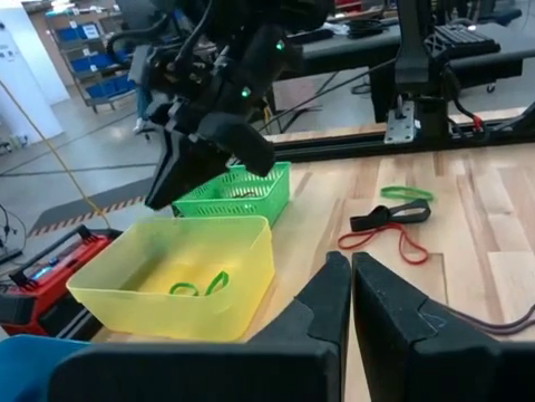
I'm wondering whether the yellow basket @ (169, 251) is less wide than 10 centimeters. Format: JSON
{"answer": false}
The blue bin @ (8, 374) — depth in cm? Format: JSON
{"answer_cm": 29.7}
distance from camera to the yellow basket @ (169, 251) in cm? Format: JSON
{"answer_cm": 46.1}
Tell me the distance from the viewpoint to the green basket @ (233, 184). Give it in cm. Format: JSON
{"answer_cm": 59.2}
